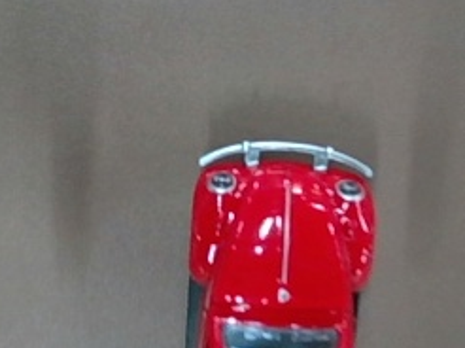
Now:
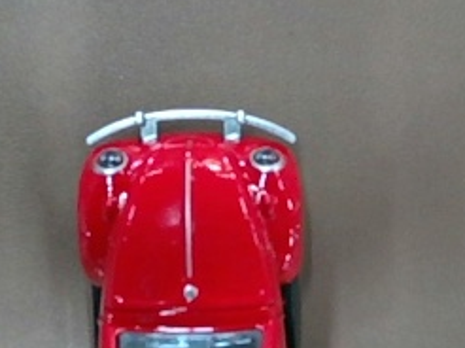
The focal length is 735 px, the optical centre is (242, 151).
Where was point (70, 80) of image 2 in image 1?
[130, 99]
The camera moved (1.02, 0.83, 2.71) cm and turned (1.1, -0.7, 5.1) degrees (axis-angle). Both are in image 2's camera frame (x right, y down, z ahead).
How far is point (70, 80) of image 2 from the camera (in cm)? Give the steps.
Match in image 1: (130, 99)
Lens distortion: small
Corrected for the turn = (130, 99) rotated by (-1.1, 0.7, -5.1) degrees = (136, 123)
Parallax in x = 136 - 70 = 66 px
Pixels from centre = 136 - 242 = -106 px
Depth = (focal length * move right - pixels from centre * move ahead) / parallax = (735 * 1.02 - (-106) * 2.71) / 66 = (749.7 - (-287.26)) / 66 = 1036.96 / 66 = 15.7 cm
